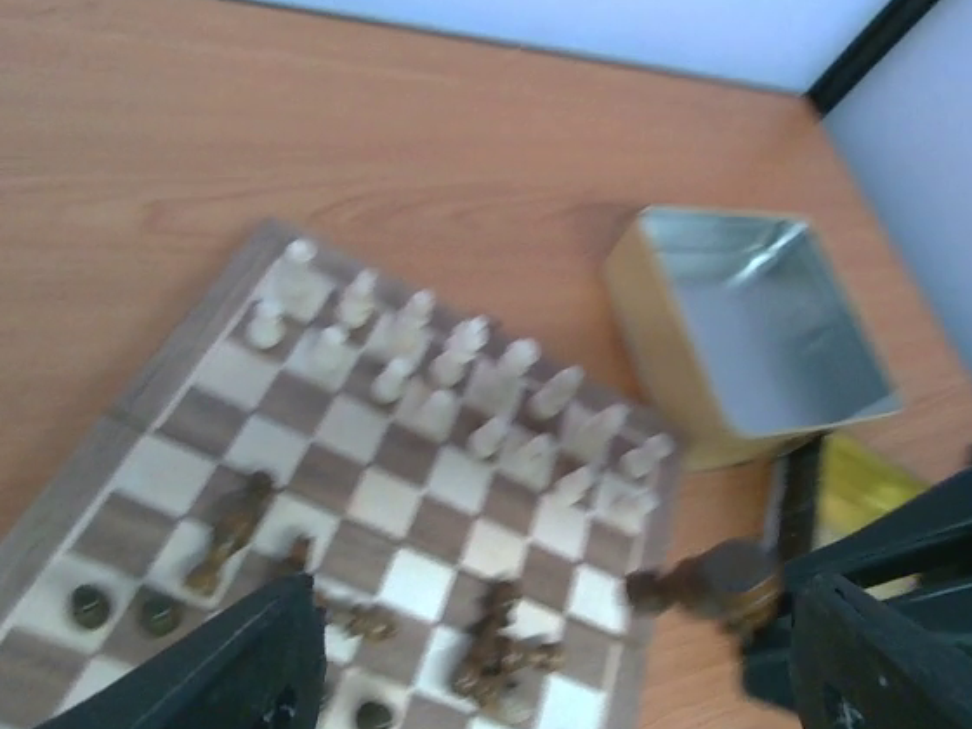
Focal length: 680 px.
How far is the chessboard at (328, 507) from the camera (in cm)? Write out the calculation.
Actual size ~ 29.6 cm
Opposite edges: (61, 470), (663, 554)
Size in pixels = sqrt((663 - 61)**2 + (554 - 470)**2) = 608 px
Distance from the camera = focal length * actual size / size in pixels = 680 * 29.6 / 608 = 33.1 cm
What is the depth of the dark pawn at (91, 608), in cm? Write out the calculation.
Actual size ~ 1.6 cm
Opposite edges: (91, 585), (91, 629)
Size in pixels = 629 - 585 = 44 px
Distance from the camera = focal length * actual size / size in pixels = 680 * 1.6 / 44 = 24.7 cm
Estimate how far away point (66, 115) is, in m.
0.390
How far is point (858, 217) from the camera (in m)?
0.716
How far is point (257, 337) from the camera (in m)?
0.342
